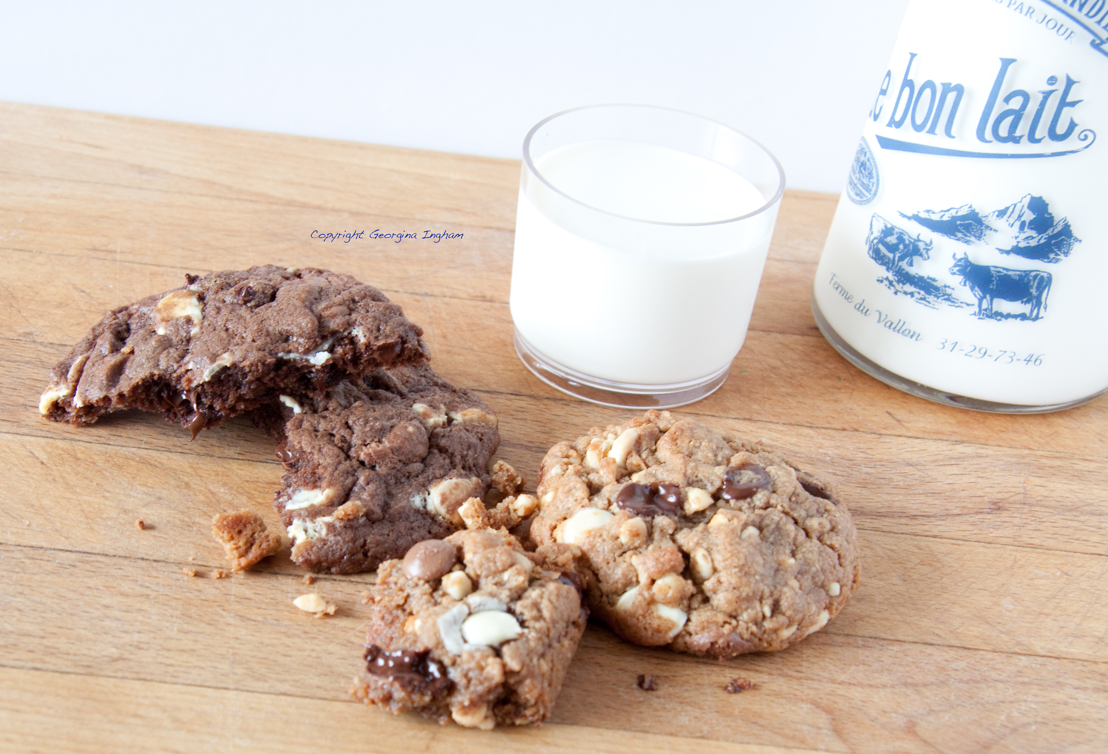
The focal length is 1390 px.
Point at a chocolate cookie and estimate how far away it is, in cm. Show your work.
Location: (232, 345)
Opposite edges: (42, 395), (401, 315)
Size in pixels = √((401 − 42)² + (395 − 315)²) = 368 px
Actual size ≈ 9.3 cm
Distance from the camera = focal length × actual size ÷ size in pixels = 1390 × 9.3 ÷ 368 = 35.1 cm
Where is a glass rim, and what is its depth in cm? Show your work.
Location: (641, 220)
Opposite edges: (523, 144), (782, 184)
Size in pixels = √((782 − 523)² + (184 − 144)²) = 262 px
Actual size ≈ 7.2 cm
Distance from the camera = focal length × actual size ÷ size in pixels = 1390 × 7.2 ÷ 262 = 38.2 cm
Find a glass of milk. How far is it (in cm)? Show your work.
Location: (639, 251)
Opposite edges: (606, 404), (668, 111)
Size in pixels = √((668 − 606)² + (404 − 111)²) = 299 px
Actual size ≈ 8.4 cm
Distance from the camera = focal length × actual size ÷ size in pixels = 1390 × 8.4 ÷ 299 = 39.1 cm
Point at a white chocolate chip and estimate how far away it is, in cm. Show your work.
Location: (448, 497)
Opposite edges: (417, 507), (480, 486)
Size in pixels = √((480 − 417)² + (507 − 486)²) = 66 px
Actual size ≈ 1.6 cm
Distance from the camera = focal length × actual size ÷ size in pixels = 1390 × 1.6 ÷ 66 = 33.7 cm
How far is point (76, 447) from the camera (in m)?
0.358
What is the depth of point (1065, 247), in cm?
38.1
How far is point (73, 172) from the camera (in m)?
0.476
